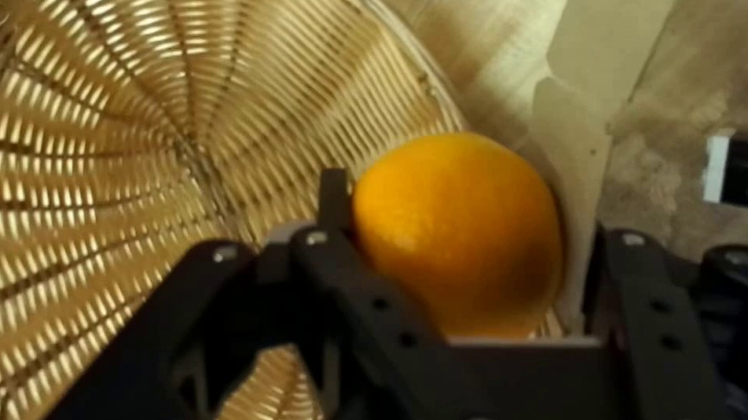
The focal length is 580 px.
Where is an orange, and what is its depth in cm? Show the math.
Position in the image: (456, 219)
Edge pixels: (386, 154), (548, 307)
Span in the image = √((548 - 386)² + (307 - 154)²) = 223 px
Actual span ≈ 5.2 cm
Distance from the camera = focal length · actual span / span in the image = 580 · 5.2 / 223 = 13.5 cm
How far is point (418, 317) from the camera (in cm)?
9.1
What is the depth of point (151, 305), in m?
0.10
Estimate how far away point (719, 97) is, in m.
0.16
